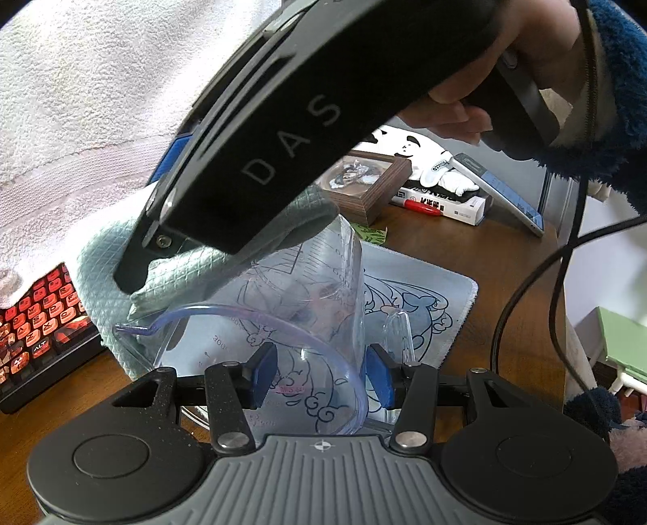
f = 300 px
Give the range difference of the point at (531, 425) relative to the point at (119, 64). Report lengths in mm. -134 mm
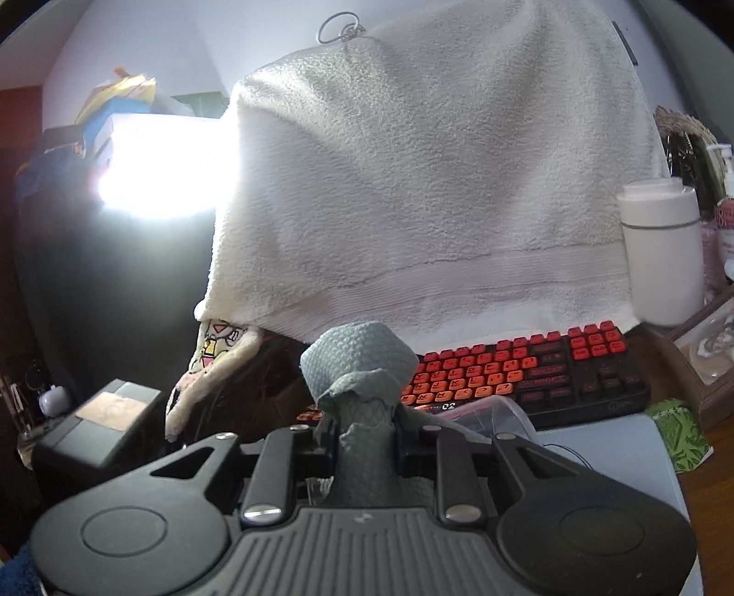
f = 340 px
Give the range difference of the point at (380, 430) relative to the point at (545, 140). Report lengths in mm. -168 mm
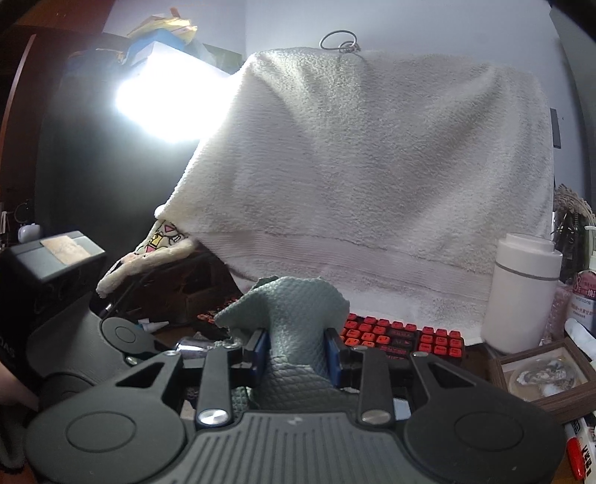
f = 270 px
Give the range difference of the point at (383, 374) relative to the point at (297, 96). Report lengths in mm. -272 mm
